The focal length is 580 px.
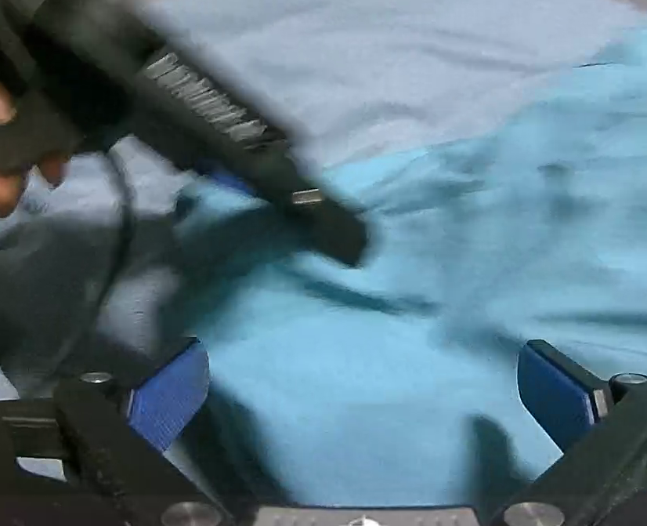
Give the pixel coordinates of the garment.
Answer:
(633, 210)

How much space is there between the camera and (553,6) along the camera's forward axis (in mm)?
996

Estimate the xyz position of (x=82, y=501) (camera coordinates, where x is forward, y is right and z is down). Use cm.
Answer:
(6.0, -2.8, 2.8)

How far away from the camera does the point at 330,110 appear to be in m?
0.583

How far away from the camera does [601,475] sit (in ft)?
0.213

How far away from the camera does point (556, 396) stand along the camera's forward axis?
0.348ft

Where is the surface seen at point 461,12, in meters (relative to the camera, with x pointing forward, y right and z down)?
(0.895, 0.231, -0.421)

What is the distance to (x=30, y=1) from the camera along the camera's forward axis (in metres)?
0.133

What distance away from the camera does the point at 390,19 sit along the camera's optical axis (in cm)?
82.3

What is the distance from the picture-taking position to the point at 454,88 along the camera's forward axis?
25.44 inches

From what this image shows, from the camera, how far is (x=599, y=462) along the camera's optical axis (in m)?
0.068
